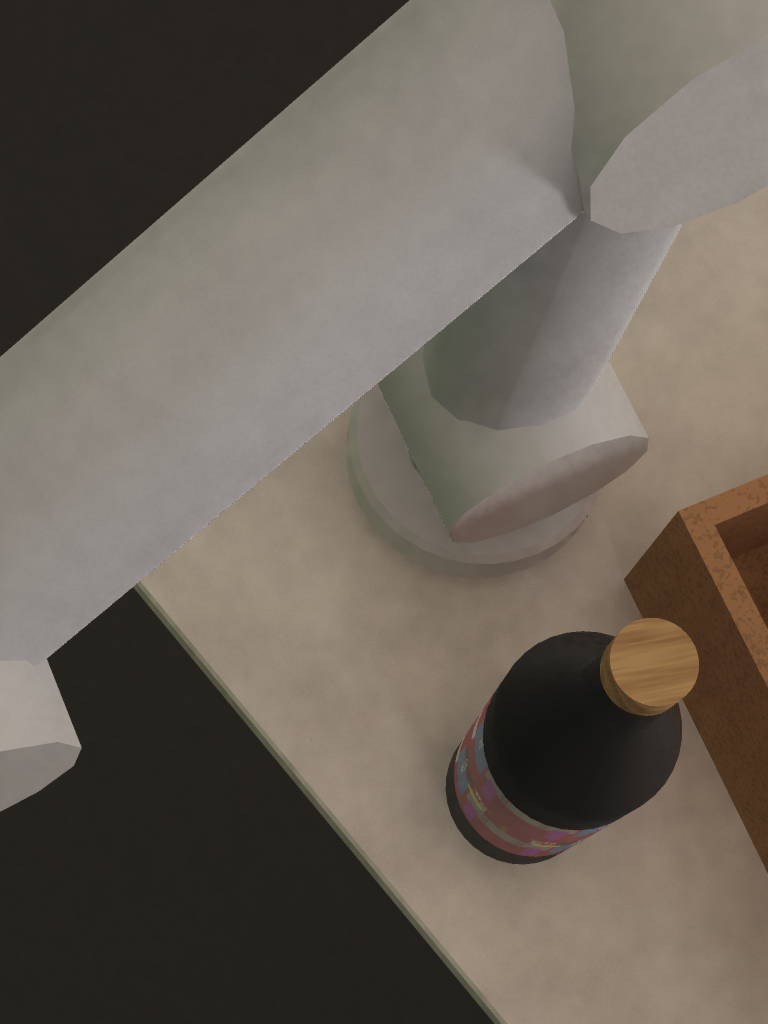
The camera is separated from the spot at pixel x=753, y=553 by 33.8 inches.
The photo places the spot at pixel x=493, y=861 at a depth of 31.6 inches.
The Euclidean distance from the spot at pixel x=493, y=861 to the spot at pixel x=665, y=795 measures 3.8 inches.
